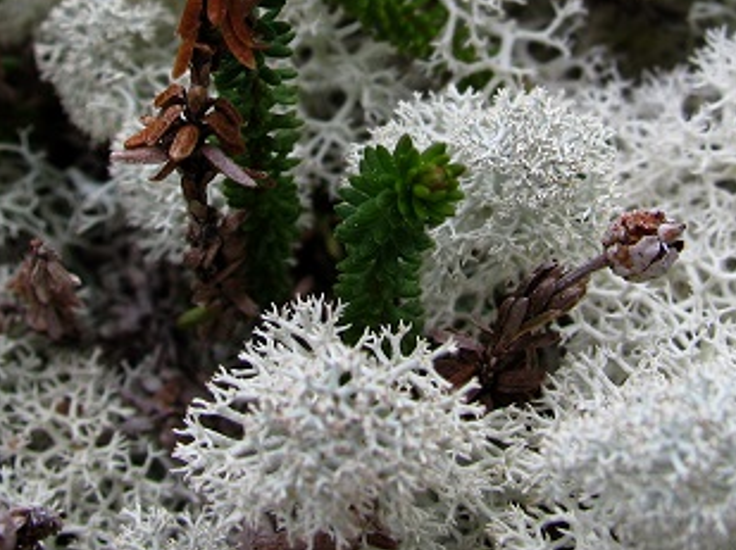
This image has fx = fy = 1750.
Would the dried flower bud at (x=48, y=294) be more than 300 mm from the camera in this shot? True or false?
false
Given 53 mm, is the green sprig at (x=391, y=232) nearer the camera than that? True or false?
false
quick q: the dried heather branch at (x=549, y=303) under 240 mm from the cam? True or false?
true
